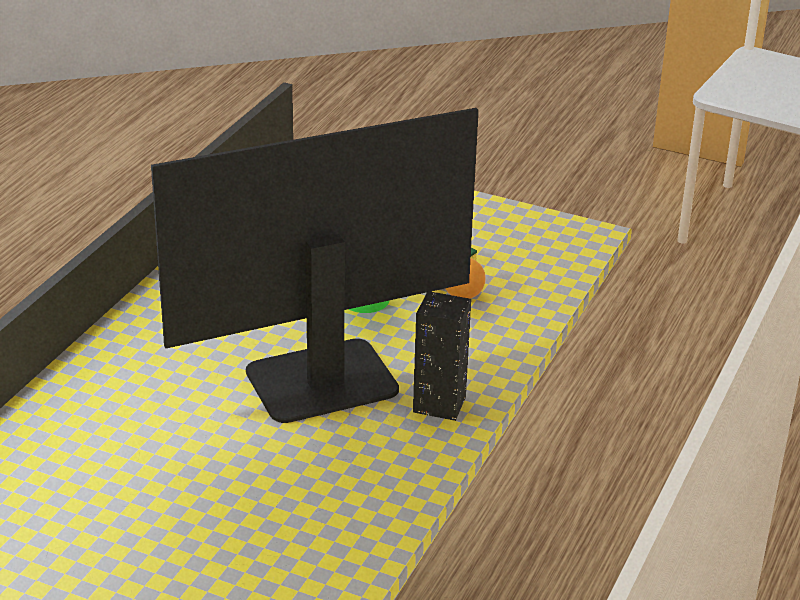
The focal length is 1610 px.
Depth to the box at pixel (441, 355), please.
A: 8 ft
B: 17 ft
A
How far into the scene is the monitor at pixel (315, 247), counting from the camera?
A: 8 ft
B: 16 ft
A
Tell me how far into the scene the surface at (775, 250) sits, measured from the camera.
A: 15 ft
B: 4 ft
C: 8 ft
A
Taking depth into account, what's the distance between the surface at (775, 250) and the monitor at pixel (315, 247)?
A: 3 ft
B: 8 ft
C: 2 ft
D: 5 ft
B
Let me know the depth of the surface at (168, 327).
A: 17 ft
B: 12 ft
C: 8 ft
C
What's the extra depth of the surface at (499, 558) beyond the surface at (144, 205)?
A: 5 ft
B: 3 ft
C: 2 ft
C
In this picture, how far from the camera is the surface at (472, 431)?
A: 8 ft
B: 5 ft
A
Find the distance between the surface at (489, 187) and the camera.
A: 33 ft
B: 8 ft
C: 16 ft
C
